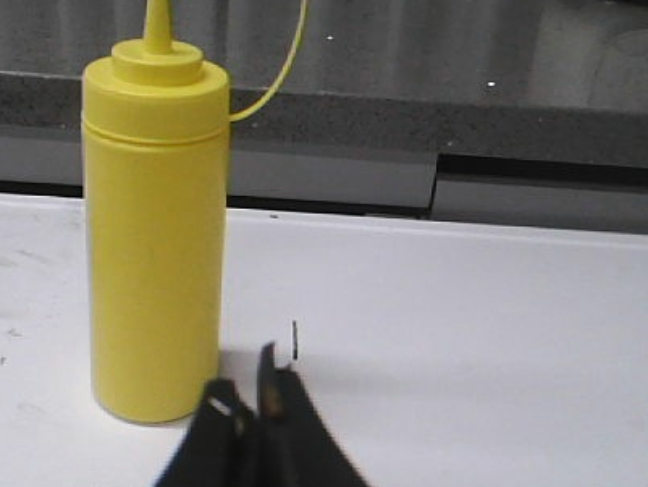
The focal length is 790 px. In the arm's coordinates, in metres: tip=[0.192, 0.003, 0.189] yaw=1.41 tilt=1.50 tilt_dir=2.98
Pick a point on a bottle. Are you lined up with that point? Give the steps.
Bottle: pixel (151, 230)
Going straight down, the gripper lands: below the picture
Error right in the picture ≈ -0.041 m
Error up in the picture ≈ 0.205 m
Picture right, in the arm's axes = (cos(yaw), sin(yaw)) = (cos(1.41), sin(1.41)) = (0.160, 0.987)
Picture up, in the arm's axes = (-sin(yaw), cos(yaw)) = (-0.987, 0.160)
Move = error right · picture right + error up · picture up = -0.041 · (0.160, 0.987) + 0.205 · (-0.987, 0.160) = (-0.209, -0.008) m
Goal = tip + move = (0.192, 0.003) + (-0.209, -0.008) = (-0.017, -0.005) m
Length of the move = √((-0.209)² + (-0.008)²) = 0.209 m
Lined up (within 0.02 m)? 0.209 ≥ 0.02, so no
